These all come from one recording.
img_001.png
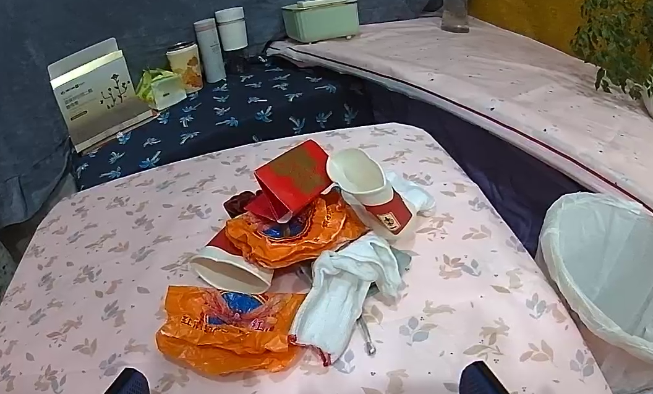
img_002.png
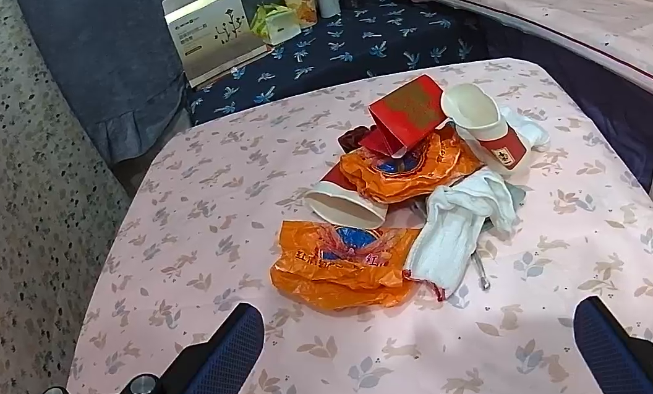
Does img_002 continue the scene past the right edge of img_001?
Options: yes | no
no
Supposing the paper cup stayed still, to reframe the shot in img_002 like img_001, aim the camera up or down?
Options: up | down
up
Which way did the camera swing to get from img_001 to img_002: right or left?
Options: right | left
left
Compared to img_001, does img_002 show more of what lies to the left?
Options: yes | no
yes
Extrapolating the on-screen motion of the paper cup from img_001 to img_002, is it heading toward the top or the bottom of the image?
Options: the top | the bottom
the top
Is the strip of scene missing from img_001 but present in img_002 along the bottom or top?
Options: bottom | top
bottom
